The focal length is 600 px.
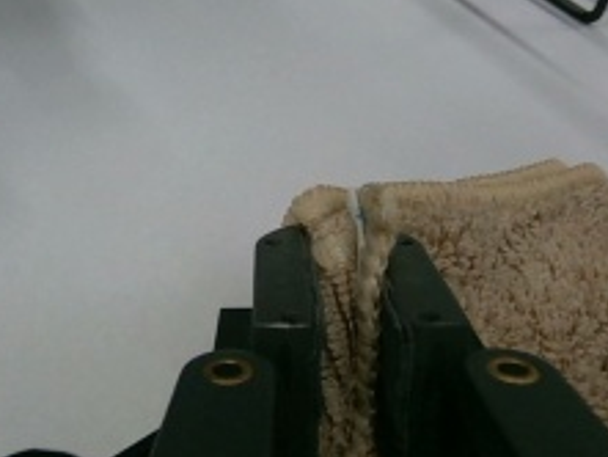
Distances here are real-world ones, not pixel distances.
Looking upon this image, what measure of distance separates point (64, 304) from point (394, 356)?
0.120m

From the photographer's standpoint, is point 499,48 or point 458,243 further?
point 499,48

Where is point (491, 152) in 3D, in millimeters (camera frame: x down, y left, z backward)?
(-24, -60, -195)

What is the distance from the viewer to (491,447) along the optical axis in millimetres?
61

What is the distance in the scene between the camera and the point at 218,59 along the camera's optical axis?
0.728ft

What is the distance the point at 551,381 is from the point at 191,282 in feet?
0.392

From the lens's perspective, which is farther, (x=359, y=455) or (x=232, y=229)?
(x=232, y=229)

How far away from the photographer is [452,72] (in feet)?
0.708

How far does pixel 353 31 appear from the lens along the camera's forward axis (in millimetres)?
229

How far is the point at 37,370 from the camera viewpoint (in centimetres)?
15.7

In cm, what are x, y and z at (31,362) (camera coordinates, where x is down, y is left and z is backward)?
(3.6, 7.4, -15.8)

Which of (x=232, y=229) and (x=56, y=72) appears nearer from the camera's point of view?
(x=232, y=229)

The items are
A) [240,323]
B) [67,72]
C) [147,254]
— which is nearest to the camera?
[240,323]

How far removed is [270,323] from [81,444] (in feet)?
0.316

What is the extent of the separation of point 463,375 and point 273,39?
183 millimetres

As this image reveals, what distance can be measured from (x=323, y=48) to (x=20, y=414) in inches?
6.24

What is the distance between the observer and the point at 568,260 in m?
0.161

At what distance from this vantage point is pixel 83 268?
17.4 centimetres

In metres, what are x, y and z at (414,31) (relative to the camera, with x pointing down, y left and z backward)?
(-0.074, -0.041, -0.228)

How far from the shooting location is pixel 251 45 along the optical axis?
22.6 centimetres

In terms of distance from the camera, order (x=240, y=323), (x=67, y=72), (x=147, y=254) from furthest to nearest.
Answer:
(x=67, y=72) → (x=147, y=254) → (x=240, y=323)

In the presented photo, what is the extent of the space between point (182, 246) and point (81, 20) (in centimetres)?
11.8

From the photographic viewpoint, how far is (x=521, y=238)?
6.58 inches
